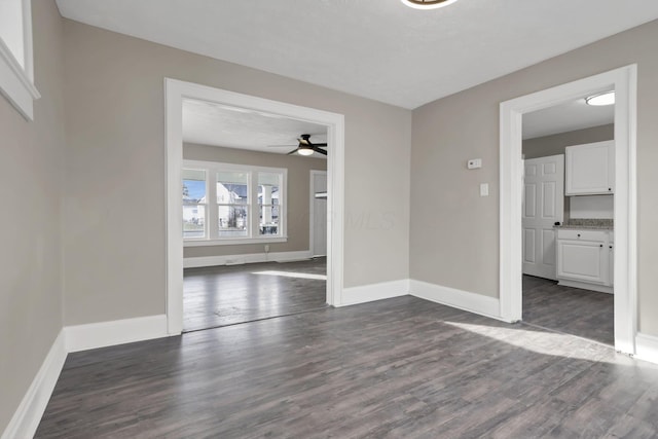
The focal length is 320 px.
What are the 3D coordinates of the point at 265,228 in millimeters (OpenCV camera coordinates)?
(-1539, 225, 7871)

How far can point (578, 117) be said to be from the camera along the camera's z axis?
4.81 meters

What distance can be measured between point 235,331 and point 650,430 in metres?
2.88

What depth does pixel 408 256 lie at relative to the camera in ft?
14.9

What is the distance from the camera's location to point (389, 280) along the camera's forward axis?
435 centimetres

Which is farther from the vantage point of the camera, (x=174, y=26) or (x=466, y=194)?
(x=466, y=194)

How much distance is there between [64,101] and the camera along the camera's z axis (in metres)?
2.50

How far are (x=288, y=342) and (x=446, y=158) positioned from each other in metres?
2.87

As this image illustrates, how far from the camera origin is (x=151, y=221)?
2.84 meters

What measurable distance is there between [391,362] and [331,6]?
2624 mm

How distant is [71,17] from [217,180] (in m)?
4.70

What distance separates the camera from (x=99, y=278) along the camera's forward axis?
264 centimetres

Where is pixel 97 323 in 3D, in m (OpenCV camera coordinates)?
(-1.89, 0.84, 2.63)

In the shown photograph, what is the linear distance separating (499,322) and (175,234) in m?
3.32

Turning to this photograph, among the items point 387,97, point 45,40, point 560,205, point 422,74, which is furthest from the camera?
point 560,205

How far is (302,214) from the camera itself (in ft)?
27.1

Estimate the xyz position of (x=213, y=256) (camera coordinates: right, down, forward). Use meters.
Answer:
(-2.49, 0.80, 6.97)

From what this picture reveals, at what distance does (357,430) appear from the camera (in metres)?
1.65

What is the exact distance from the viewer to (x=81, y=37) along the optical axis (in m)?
2.56

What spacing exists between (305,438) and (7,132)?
187 centimetres

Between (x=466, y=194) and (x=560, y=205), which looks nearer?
(x=466, y=194)

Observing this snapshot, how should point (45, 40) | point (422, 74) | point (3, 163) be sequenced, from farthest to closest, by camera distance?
1. point (422, 74)
2. point (45, 40)
3. point (3, 163)
